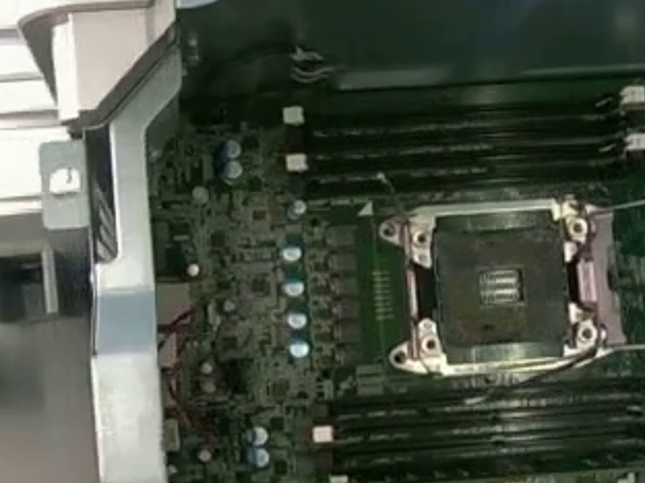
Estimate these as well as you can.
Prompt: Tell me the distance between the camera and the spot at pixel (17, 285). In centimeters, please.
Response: Close to 33.9 cm.

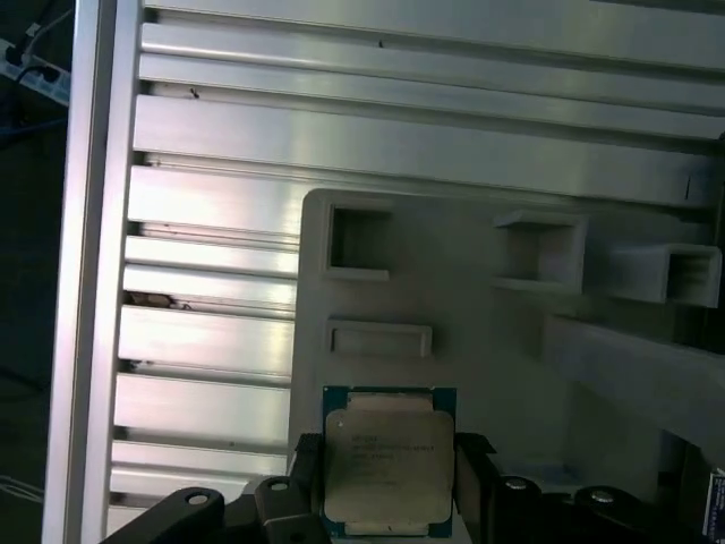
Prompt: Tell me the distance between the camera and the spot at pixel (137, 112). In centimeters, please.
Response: Close to 25.0 cm.

